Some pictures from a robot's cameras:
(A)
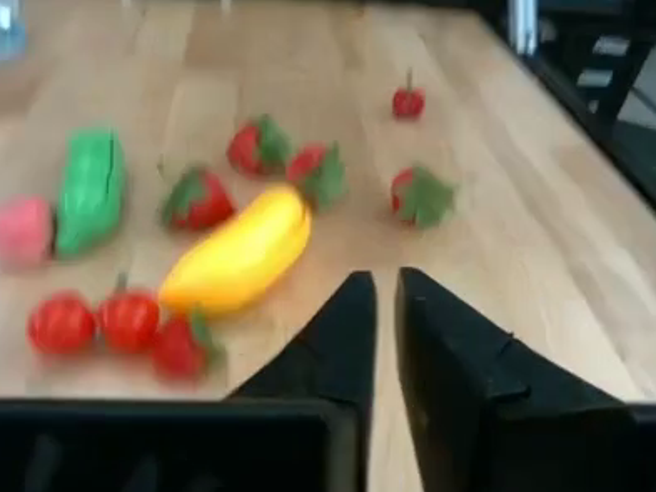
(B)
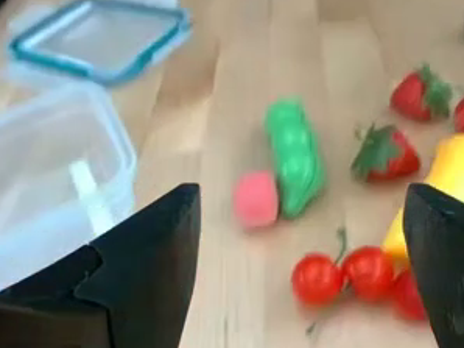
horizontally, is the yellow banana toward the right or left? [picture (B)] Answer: right
